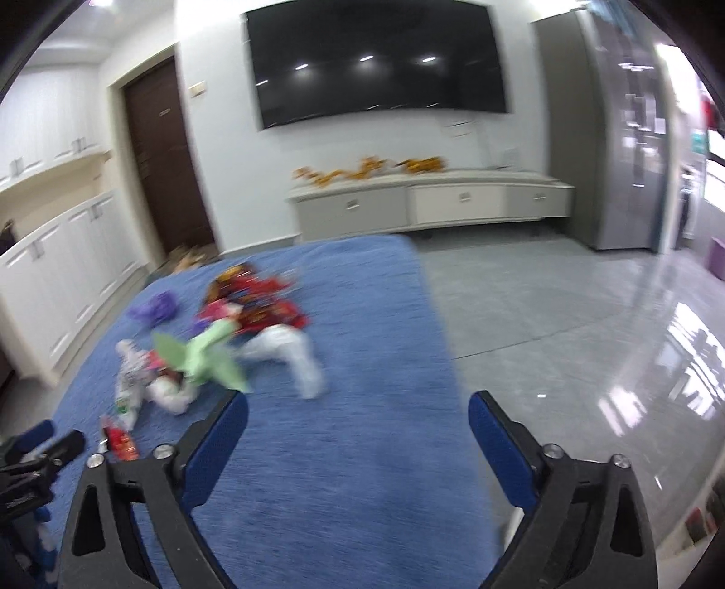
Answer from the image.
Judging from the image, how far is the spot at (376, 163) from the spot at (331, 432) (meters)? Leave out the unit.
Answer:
1.54
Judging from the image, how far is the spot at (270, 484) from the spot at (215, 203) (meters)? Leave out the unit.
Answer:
1.82
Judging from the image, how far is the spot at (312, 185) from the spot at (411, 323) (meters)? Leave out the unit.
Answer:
1.41
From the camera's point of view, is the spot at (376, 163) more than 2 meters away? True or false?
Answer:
false
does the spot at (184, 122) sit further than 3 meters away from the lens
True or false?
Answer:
false
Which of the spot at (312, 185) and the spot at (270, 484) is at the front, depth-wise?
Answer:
spot at (270, 484)
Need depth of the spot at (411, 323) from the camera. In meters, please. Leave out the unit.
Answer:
0.28
